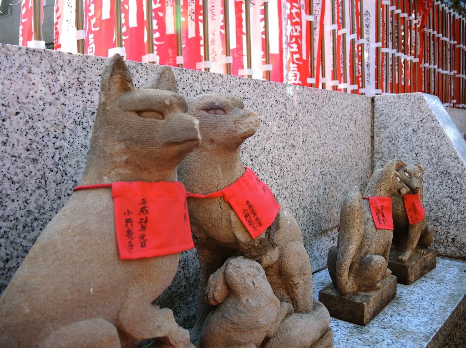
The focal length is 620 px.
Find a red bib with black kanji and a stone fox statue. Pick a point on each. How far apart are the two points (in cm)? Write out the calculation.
Red bib with black kanji: at (149, 218), depth ≈ 96.3 cm
Stone fox statue: at (230, 229), depth ≈ 110.9 cm
Gap in the image plane ≈ 12.8 cm
Depth gap = 110.9 - 96.3 = 14.6 cm
Distance = √(gap in the image plane² + depth gap²) = √(12.8² + 14.6²) = 19.4 cm
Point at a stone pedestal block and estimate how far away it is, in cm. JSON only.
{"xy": [358, 302], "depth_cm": 144.1}
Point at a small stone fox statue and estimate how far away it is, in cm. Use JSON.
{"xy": [364, 236], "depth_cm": 151.3}
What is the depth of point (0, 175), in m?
1.059
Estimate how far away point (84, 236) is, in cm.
90.7
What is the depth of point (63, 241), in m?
0.901
